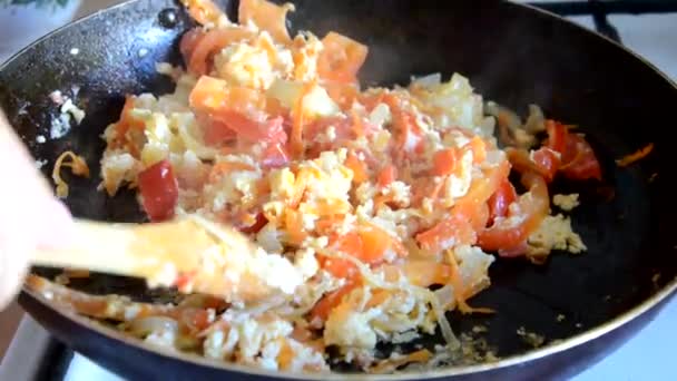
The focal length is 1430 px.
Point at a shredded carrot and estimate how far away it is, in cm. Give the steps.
Location: (300, 121)
Edges: (294, 156), (305, 84)
Size in the image = √((305 − 294)² + (156 − 84)²) = 73 px
Physical size ≈ 3.6 cm
Depth = focal length × physical size ÷ size in the image = 1430 × 3.6 ÷ 73 = 70.5 cm
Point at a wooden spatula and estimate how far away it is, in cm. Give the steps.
Location: (177, 257)
Edges: (37, 251), (297, 273)
Size in the image = √((297 − 37)² + (273 − 251)²) = 261 px
Physical size ≈ 10.5 cm
Depth = focal length × physical size ÷ size in the image = 1430 × 10.5 ÷ 261 = 57.5 cm
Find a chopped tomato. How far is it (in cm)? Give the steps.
Location: (525, 215)
Edges: (490, 250), (547, 185)
Size in the image = √((547 − 490)² + (250 − 185)²) = 86 px
Physical size ≈ 4.2 cm
Depth = focal length × physical size ÷ size in the image = 1430 × 4.2 ÷ 86 = 69.8 cm
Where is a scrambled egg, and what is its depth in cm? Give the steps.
Location: (555, 237)
Edges: (528, 240), (578, 235)
Size in the image = √((578 − 528)² + (240 − 235)²) = 50 px
Physical size ≈ 2.4 cm
Depth = focal length × physical size ÷ size in the image = 1430 × 2.4 ÷ 50 = 68.6 cm
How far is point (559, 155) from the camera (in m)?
0.729
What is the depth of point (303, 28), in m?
0.800
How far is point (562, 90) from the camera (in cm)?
76.6
